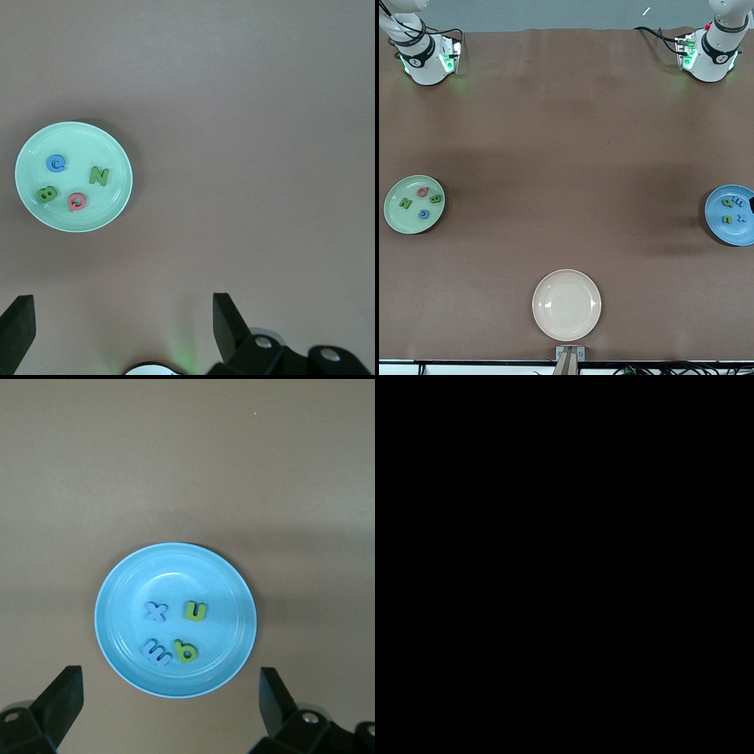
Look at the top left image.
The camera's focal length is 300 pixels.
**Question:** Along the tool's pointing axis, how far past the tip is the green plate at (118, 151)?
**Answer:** 14.5 in ahead.

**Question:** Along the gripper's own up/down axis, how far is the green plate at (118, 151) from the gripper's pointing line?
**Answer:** About 3.2 in up.

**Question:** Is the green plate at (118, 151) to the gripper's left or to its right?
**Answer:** That's left.

